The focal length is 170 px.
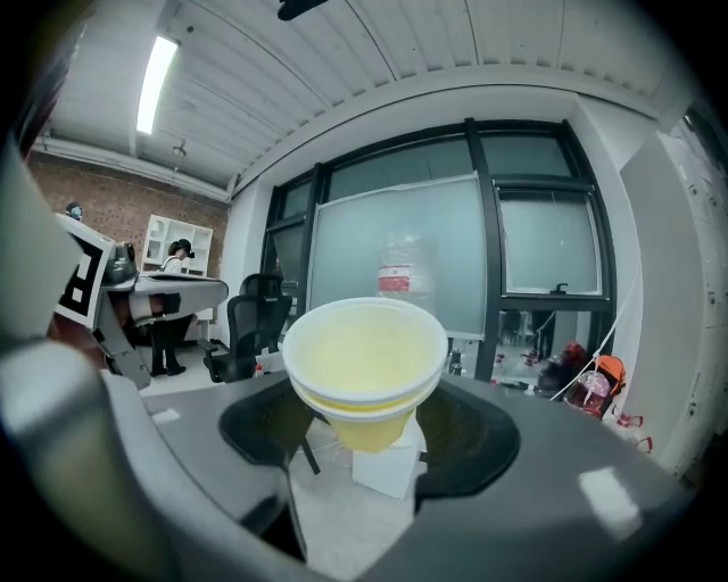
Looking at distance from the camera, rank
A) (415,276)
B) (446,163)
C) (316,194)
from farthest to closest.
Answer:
(316,194) → (446,163) → (415,276)

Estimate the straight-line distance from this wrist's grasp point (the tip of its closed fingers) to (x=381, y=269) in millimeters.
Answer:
626

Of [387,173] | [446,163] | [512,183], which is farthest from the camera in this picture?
[387,173]

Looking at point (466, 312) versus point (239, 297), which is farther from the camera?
point (466, 312)

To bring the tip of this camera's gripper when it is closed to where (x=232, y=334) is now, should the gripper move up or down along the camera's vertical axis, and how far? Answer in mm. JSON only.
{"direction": "down", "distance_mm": 239}

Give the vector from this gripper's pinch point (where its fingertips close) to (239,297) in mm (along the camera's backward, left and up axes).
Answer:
(-760, 732, -7)

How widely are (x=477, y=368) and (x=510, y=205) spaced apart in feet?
3.928

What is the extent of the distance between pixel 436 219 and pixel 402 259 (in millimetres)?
797

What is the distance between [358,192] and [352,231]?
18.95 inches

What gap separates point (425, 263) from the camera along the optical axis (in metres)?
0.637

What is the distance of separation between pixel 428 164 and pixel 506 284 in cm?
122.4

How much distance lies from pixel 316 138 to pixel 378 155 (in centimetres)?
67.9

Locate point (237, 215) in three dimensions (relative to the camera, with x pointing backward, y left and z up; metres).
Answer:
(-2.273, 2.088, 1.153)

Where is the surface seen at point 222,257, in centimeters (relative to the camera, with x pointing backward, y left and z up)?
(-244.9, 250.1, 51.0)

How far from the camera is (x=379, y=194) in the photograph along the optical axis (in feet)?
4.760

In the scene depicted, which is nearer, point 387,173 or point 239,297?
point 239,297

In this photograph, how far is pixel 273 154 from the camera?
5.649ft

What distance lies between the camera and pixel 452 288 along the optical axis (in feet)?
3.750

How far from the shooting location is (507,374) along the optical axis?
1.046 m

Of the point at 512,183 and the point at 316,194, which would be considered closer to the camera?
the point at 512,183

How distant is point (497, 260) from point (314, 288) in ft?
5.266

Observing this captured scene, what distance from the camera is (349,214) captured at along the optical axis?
159.1 cm

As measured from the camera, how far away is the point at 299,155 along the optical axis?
5.327ft

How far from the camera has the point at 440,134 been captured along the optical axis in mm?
1193

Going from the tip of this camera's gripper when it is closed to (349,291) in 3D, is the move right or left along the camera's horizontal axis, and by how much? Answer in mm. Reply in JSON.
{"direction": "left", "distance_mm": 146}

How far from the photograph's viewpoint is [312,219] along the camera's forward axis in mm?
1754

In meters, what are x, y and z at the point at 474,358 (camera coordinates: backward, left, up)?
(-1.106, -0.805, -0.536)
